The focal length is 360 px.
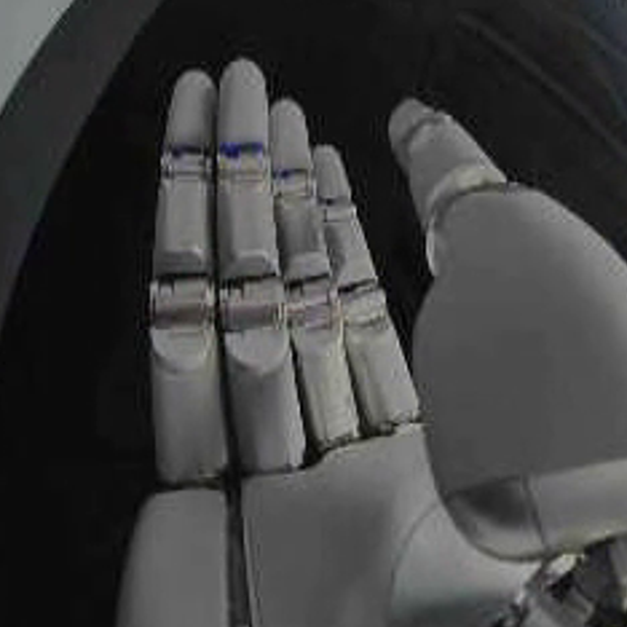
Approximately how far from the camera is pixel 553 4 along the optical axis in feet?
3.067

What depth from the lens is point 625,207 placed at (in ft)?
2.745

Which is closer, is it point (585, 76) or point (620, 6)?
point (585, 76)

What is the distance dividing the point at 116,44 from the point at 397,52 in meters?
0.664

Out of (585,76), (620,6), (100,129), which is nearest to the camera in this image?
(100,129)

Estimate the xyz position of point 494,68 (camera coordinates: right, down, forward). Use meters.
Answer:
(0.475, -0.534, 0.793)

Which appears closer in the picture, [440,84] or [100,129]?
[100,129]

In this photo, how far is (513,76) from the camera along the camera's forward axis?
31.71 inches

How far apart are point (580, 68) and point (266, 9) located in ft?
3.587

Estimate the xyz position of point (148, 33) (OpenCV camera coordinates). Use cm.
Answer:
(-35.4, -40.8, 60.4)

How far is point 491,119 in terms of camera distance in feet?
2.504

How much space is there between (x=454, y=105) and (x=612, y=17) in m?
1.347

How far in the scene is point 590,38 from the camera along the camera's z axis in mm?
962

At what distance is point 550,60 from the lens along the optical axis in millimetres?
862

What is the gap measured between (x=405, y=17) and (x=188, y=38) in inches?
20.66

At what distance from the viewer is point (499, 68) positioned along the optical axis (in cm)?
79.8

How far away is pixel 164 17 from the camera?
62.1cm

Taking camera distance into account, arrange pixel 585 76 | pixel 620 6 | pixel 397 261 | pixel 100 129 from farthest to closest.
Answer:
pixel 620 6 → pixel 585 76 → pixel 397 261 → pixel 100 129

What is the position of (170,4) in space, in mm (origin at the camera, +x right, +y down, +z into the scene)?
(-333, -480, 624)

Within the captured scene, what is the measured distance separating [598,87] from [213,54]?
1293mm

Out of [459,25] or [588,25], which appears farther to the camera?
[588,25]

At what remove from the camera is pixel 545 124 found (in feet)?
2.640

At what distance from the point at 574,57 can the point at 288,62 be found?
3.459 feet
